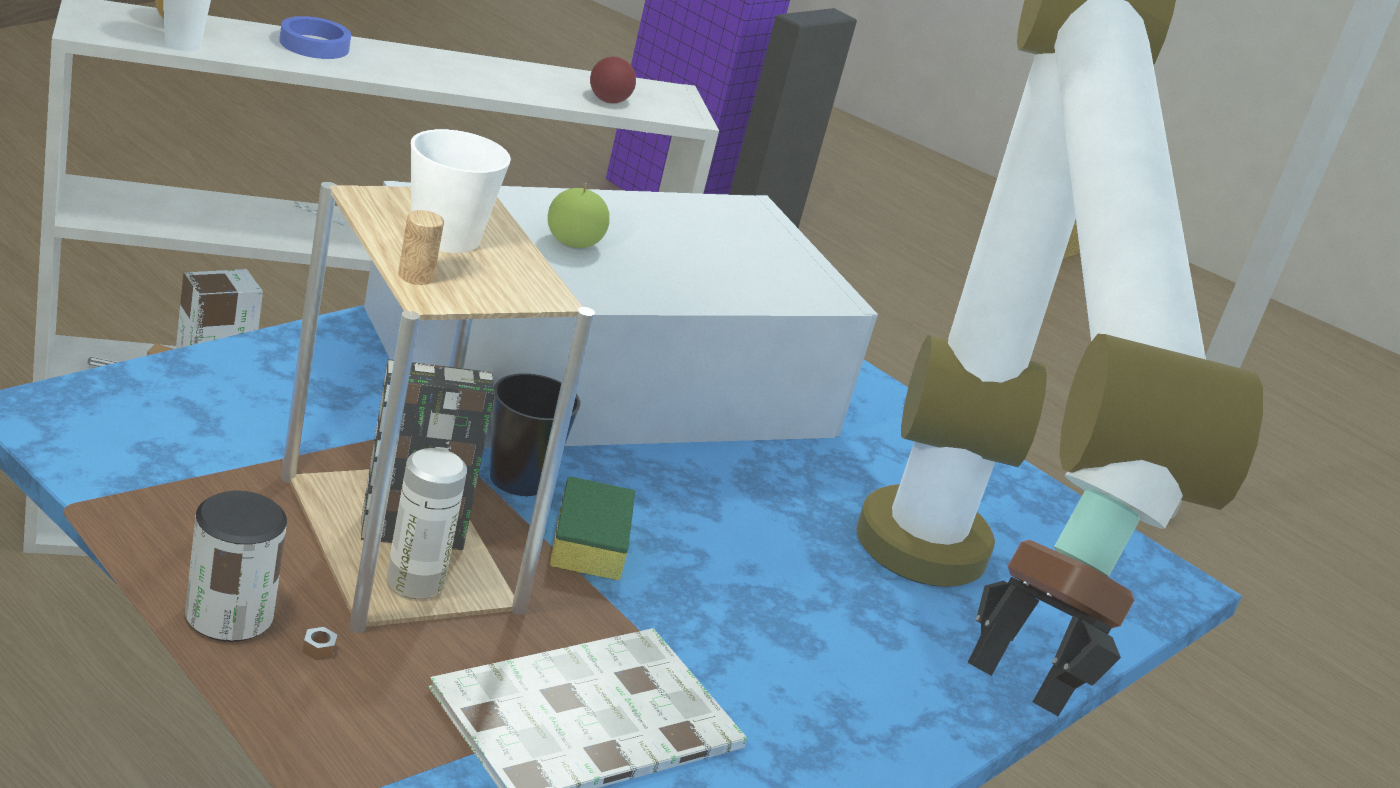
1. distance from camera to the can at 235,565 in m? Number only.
1.47
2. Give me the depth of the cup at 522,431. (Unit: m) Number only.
1.76
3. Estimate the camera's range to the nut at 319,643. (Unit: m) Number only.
1.52
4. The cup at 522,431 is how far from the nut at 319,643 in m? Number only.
0.33
